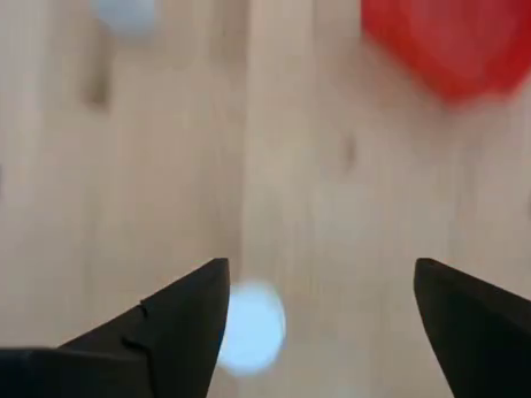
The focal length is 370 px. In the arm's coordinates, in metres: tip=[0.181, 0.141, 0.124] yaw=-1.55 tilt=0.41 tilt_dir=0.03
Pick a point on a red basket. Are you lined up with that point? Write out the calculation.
Red basket: pixel (441, 30)
Where the gripper would land: (301, 248)
Gap right in the picture ≈ 0.087 m
Gap up in the picture ≈ 0.137 m
Picture right, in the arm's axes = (cos(yaw), sin(yaw)) = (cos(-1.55), sin(-1.55)) = (0.021, -1.000)
Picture up, in the arm's axes = (-sin(yaw), cos(yaw)) = (1.000, 0.021)
Move = gap right × picture right + gap up × picture up = 0.087 × (0.021, -1.000) + 0.137 × (1.000, 0.021) = (0.139, -0.084) m
Target = tip + move = (0.181, 0.141) + (0.139, -0.084) = (0.320, 0.057) m
Length of the move = √(0.139² + (-0.084)²) = 0.162 m
Lined up (within 0.02 m)? 0.162 ≥ 0.02, so no
